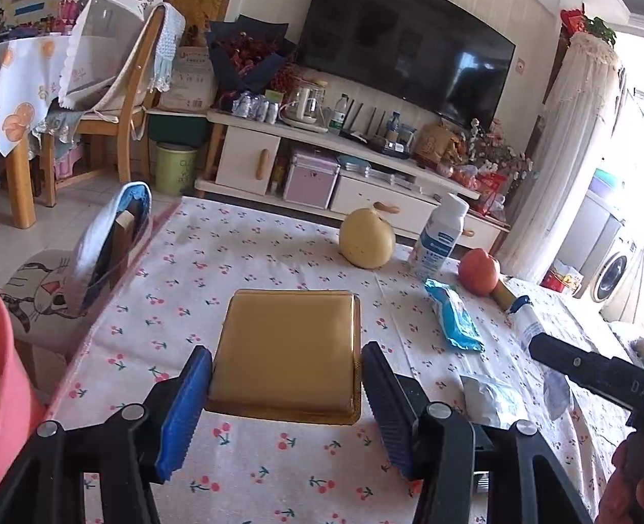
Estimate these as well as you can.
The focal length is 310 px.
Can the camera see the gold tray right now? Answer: Yes.
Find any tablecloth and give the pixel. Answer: 271,489
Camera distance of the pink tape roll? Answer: I don't see a pink tape roll.
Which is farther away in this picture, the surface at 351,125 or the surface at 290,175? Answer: The surface at 351,125.
